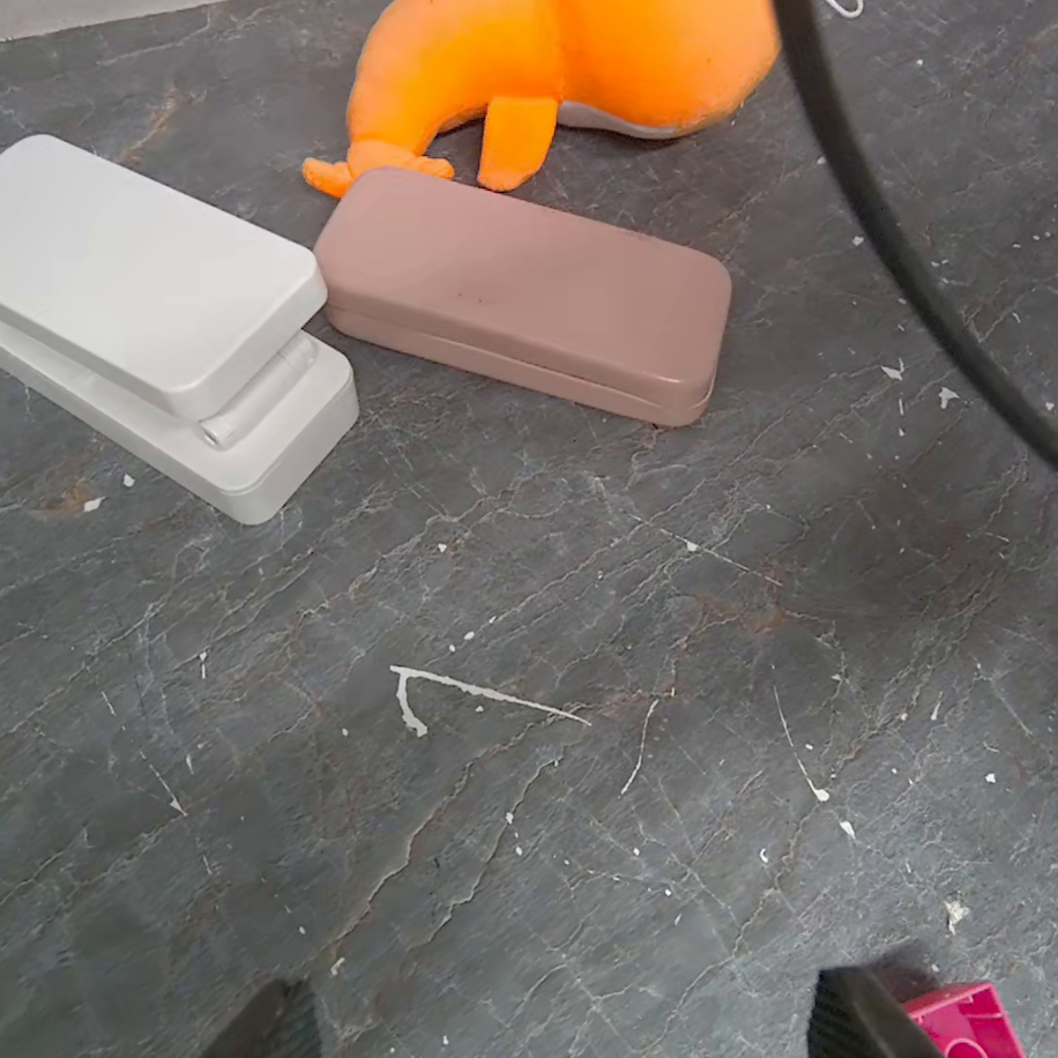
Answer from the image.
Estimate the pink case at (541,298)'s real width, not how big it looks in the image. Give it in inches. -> 2.7 in.
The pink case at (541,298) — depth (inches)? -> 11.6 in.
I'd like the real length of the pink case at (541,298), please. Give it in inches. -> 6.2 in.
